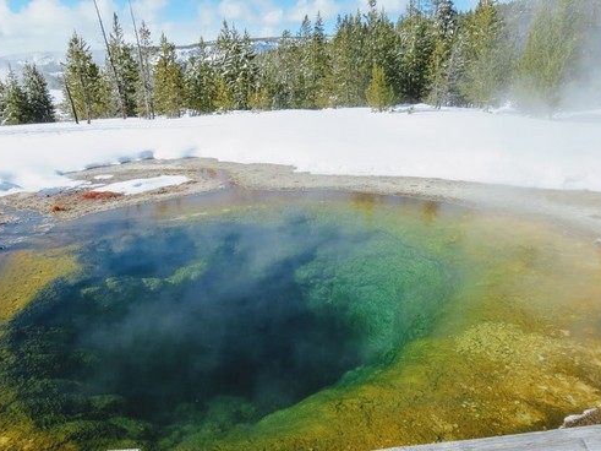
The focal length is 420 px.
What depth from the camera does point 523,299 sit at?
7685mm

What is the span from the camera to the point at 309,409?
551 cm

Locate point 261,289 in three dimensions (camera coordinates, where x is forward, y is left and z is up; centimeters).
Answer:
(931, 89, -144)

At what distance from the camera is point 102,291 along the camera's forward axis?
901 centimetres

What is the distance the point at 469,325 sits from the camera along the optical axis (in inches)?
279

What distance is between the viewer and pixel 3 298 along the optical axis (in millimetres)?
8387

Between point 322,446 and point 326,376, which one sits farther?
point 326,376

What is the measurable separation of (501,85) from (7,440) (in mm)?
39621

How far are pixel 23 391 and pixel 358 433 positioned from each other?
15.5 ft

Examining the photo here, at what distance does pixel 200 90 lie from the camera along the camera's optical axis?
5342 centimetres

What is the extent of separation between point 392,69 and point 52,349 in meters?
50.8

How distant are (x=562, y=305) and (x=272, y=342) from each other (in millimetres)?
5008

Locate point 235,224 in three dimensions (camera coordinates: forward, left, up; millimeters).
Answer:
(12818, 2027, 19)

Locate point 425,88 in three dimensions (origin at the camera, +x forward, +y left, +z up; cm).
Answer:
(5340, -1557, 1713)

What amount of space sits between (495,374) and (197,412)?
4115mm

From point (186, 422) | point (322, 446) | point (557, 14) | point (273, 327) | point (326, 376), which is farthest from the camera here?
point (557, 14)

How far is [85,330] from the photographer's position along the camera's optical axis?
25.2 ft

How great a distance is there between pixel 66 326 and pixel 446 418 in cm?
675

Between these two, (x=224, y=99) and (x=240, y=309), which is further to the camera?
(x=224, y=99)

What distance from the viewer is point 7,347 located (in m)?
6.80

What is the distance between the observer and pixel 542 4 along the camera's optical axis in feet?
91.5

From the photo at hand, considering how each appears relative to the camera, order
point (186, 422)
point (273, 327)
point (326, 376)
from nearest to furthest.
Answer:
1. point (186, 422)
2. point (326, 376)
3. point (273, 327)
